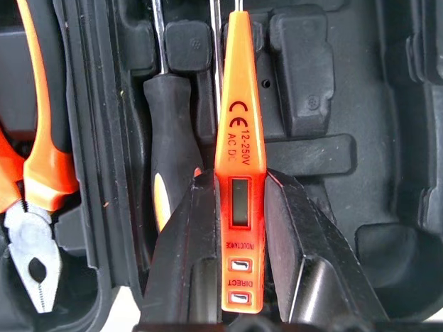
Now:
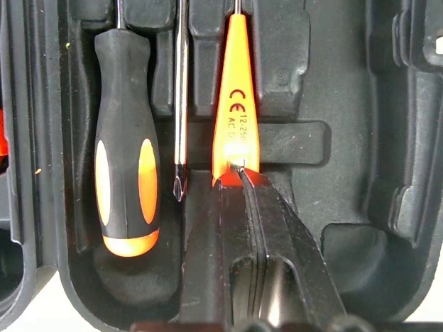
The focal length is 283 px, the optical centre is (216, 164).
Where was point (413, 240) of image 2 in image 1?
[442, 235]
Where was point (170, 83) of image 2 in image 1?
[211, 116]
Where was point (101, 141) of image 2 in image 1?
[158, 173]
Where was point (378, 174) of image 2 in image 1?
[403, 178]
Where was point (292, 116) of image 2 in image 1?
[323, 134]
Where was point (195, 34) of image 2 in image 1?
hidden
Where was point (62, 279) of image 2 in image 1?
[134, 295]
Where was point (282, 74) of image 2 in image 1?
[313, 100]
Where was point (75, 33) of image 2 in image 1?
[127, 81]
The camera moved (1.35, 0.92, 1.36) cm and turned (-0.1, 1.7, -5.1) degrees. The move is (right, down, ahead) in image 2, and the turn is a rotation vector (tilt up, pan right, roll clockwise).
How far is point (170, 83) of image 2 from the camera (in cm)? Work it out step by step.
Match in image 1: (211, 116)
Lens distortion: small
With the camera's turn undone = (211, 116) rotated by (0.1, -1.7, 5.1) degrees = (207, 115)
Parallax in x = 207 - 170 = 37 px
Pixels from centre = 207 - 216 = -9 px
Depth = (focal length * move right - pixels from centre * move ahead) / parallax = (283 * 1.35 - (-9) * 1.36) / 37 = (382.05 - (-12.24)) / 37 = 394.29 / 37 = 10.7 cm
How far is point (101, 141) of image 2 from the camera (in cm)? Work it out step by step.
Match in image 1: (158, 173)
Lens distortion: small
With the camera's turn undone = (158, 173) rotated by (0.1, -1.7, 5.1) degrees = (149, 167)
Parallax in x = 149 - 101 = 48 px
Pixels from centre = 149 - 216 = -67 px
Depth = (focal length * move right - pixels from centre * move ahead) / parallax = (283 * 1.35 - (-67) * 1.36) / 48 = (382.05 - (-91.12)) / 48 = 473.17 / 48 = 9.9 cm
